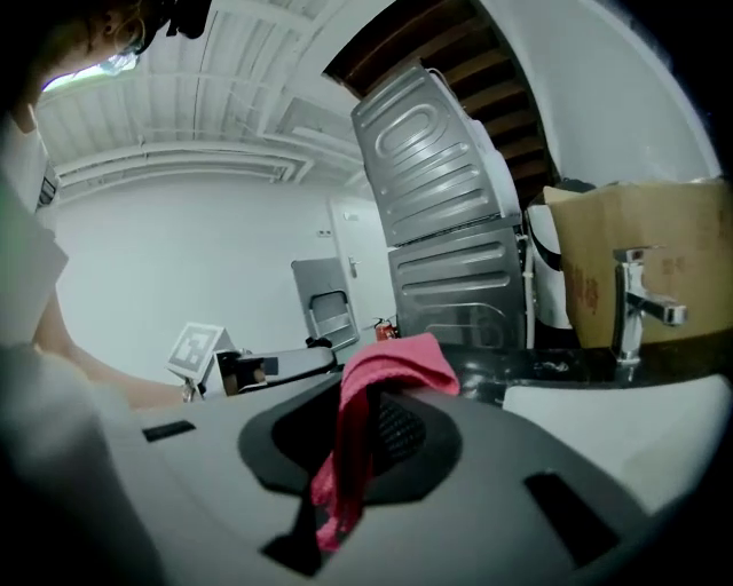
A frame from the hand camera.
Is the spot at pixel (x=253, y=199) out past 140 centimetres from the camera?
Answer: yes
Distance of the spot at pixel (x=317, y=280) from the lens? Give it in cm. No need to be exact. Write numbers in words.
Answer: one hundred ninety-four centimetres
Say how far the spot at pixel (x=317, y=280) is from the spot at pixel (x=301, y=210). Give it in cm. No need to be exact. Write numbers in words.
Answer: one hundred one centimetres
